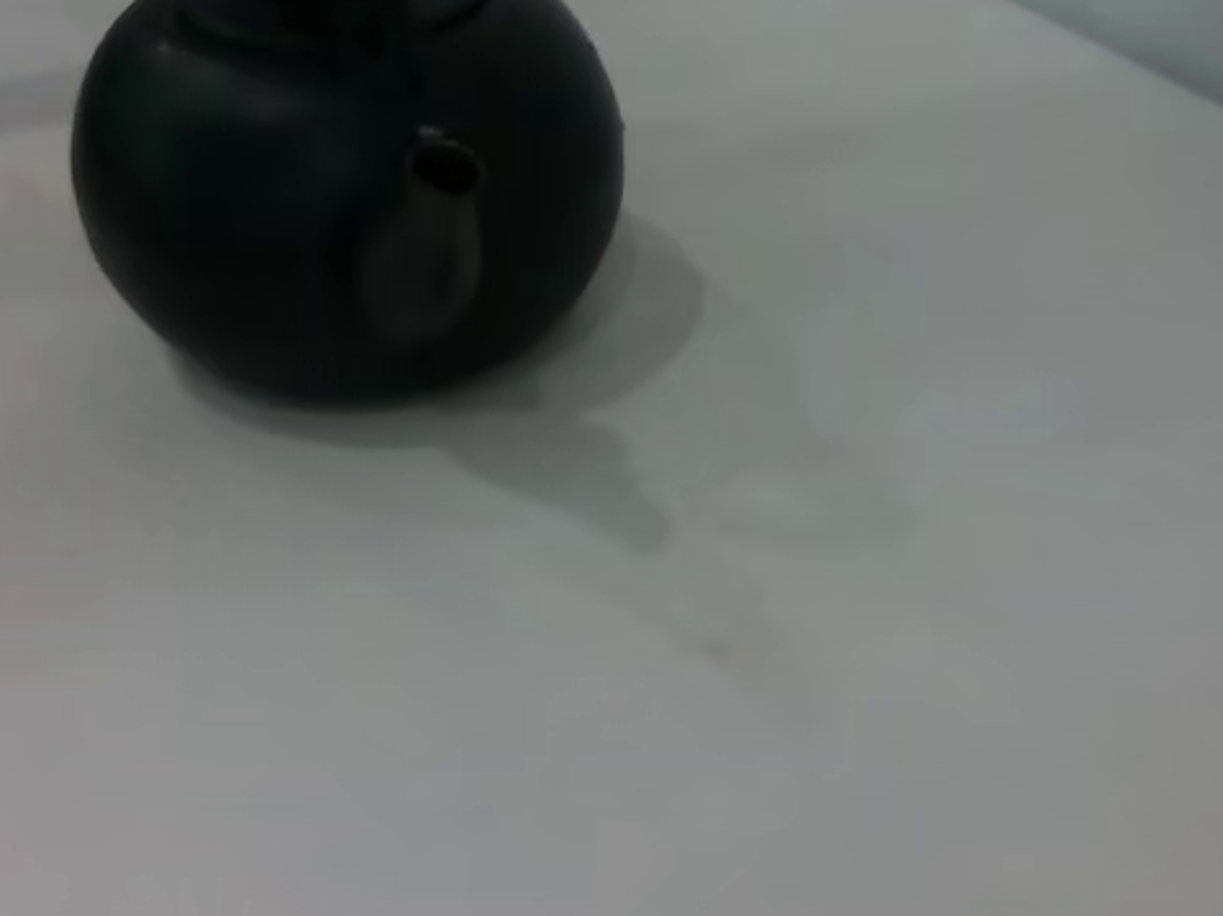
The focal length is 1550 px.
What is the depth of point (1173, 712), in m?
0.288
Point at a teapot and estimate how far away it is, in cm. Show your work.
Pixel: (342, 160)
Endpoints: (126, 9), (569, 305)
Size in pixels = sqrt((569 - 126)**2 + (305 - 9)**2) = 533 px
Physical size ~ 11.9 cm
Depth = focal length * physical size / size in pixels = 1550 * 11.9 / 533 = 34.6 cm
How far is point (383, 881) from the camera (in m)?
0.265
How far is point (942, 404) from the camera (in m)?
0.368
